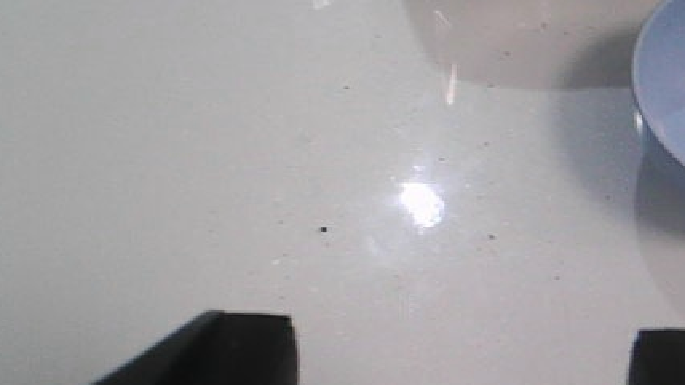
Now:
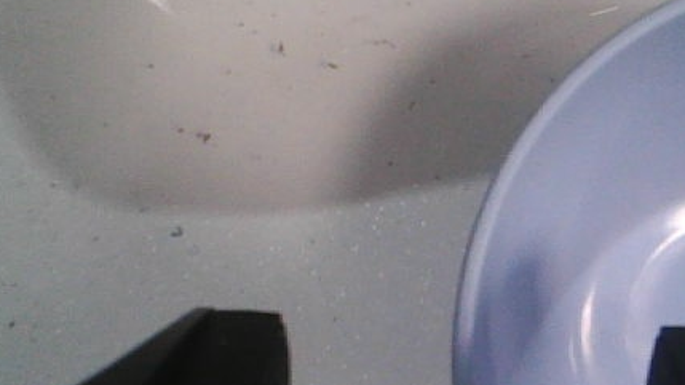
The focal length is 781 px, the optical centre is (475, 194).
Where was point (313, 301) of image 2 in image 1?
[544, 120]
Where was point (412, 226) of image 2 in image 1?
[593, 96]
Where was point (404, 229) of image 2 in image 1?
[589, 97]
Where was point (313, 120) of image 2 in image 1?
[549, 53]
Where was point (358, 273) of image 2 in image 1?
[566, 112]
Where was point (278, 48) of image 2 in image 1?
[535, 26]
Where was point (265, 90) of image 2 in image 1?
[528, 40]
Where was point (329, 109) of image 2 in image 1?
[557, 49]
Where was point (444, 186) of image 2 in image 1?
[609, 82]
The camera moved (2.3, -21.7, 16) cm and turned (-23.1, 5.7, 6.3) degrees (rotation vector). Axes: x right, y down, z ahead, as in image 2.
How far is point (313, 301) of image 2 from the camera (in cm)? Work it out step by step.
Same point in image 1: (544, 120)
Lens distortion: small
With the camera's turn undone = (544, 120) rotated by (23.1, -5.7, -6.3) degrees = (440, -233)
Parallax in y = -233 − 301 = -534 px
Pixels from centre = -233 − 194 = -427 px
Depth = (focal length × move down − pixels from centre × move ahead) ÷ parallax = (781 × (-21.7) − (-427) × 16) ÷ (-534) = (-16947.7 − (-6832)) ÷ (-534) = -10115.7 ÷ (-534) = 18.9 cm
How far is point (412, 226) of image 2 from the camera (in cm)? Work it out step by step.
Same point in image 1: (593, 96)
Lens distortion: small
With the camera's turn undone = (593, 96) rotated by (23.1, -5.7, -6.3) degrees = (493, -269)
Parallax in y = -269 − 226 = -495 px
Pixels from centre = -269 − 194 = -463 px
Depth = (focal length × move down − pixels from centre × move ahead) ÷ parallax = (781 × (-21.7) − (-463) × 16) ÷ (-495) = (-16947.7 − (-7408)) ÷ (-495) = -9539.7 ÷ (-495) = 19.3 cm
